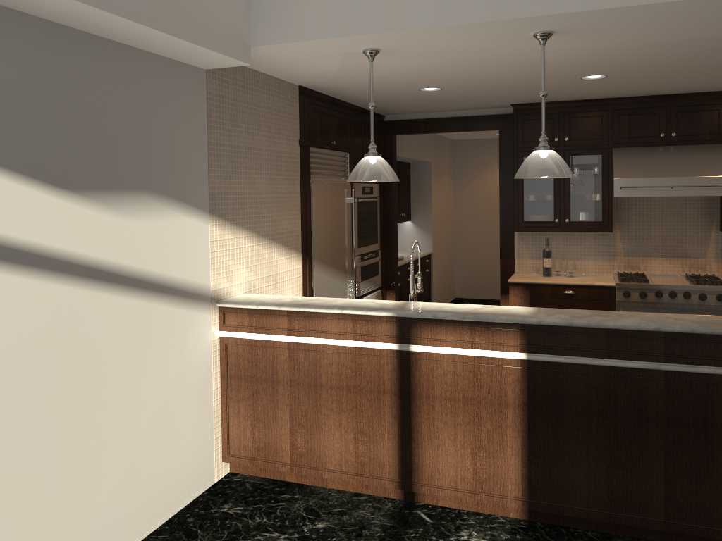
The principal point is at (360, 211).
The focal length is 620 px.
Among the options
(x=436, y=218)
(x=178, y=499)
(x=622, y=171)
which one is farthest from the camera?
(x=436, y=218)

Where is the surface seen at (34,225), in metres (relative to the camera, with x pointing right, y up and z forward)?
(-1.34, -0.05, 2.55)

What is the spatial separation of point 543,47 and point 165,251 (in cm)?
231

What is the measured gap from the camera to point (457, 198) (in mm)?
10182

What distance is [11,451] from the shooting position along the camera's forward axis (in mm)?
2445

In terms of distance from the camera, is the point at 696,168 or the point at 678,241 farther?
the point at 678,241

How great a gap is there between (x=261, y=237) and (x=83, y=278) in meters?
1.61

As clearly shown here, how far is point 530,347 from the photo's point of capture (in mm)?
3173

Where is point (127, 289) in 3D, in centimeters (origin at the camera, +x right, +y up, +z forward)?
(-115, -38, 306)

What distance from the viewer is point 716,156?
17.7ft

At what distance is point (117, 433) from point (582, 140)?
469 cm

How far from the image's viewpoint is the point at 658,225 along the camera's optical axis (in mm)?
5951

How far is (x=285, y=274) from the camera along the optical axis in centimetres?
464

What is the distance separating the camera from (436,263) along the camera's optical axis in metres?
9.00

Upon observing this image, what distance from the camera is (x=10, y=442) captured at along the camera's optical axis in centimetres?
244

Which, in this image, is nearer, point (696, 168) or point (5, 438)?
point (5, 438)

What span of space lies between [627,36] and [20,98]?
3.05 meters

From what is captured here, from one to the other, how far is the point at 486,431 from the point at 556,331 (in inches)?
25.9

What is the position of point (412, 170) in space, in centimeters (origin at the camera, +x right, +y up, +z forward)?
(73, 59, 882)

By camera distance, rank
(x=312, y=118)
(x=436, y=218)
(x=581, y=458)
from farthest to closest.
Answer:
(x=436, y=218), (x=312, y=118), (x=581, y=458)

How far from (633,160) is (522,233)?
4.29 feet

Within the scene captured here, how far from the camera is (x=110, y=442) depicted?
2948 millimetres

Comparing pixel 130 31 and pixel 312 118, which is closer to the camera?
pixel 130 31
